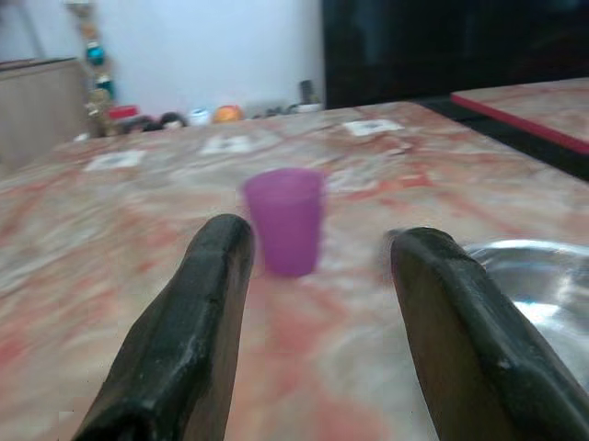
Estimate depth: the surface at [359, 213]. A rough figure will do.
Estimated at 43 centimeters.
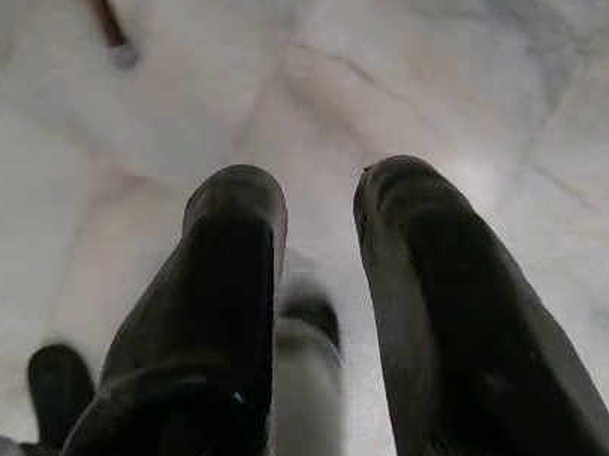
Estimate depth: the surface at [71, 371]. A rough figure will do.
Estimated at 65 centimeters.
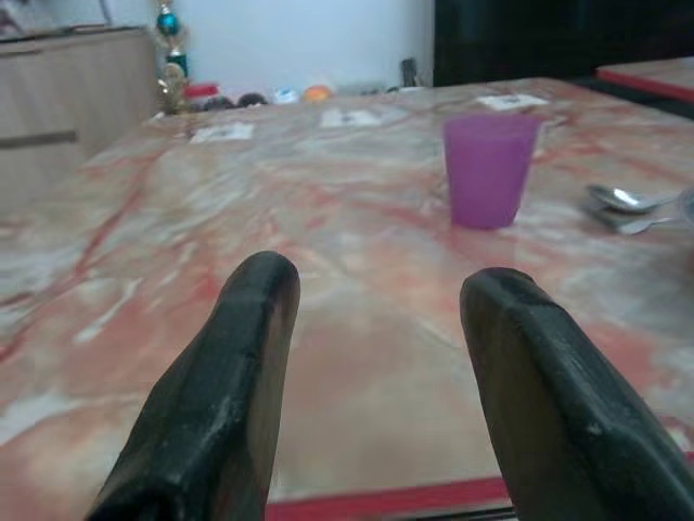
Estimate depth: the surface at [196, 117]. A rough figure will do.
Estimated at 88 centimeters.
